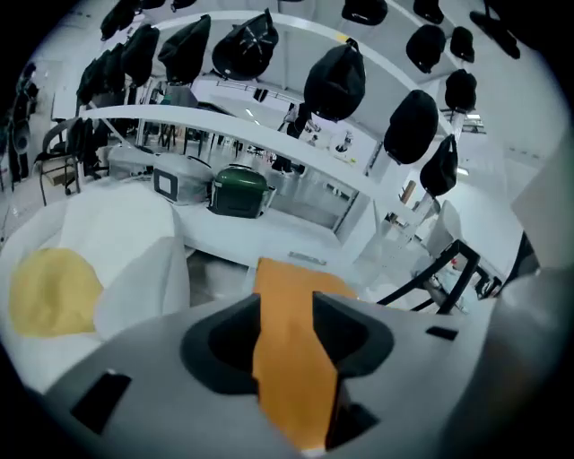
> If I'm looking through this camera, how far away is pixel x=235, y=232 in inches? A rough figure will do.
24 inches
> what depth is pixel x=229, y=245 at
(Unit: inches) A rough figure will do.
21 inches
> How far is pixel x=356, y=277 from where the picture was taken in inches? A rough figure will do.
26 inches
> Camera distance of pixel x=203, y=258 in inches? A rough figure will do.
24 inches
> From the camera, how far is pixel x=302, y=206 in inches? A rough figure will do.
42 inches
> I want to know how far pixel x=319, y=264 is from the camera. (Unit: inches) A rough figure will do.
23 inches
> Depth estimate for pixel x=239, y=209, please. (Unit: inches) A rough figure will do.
28 inches
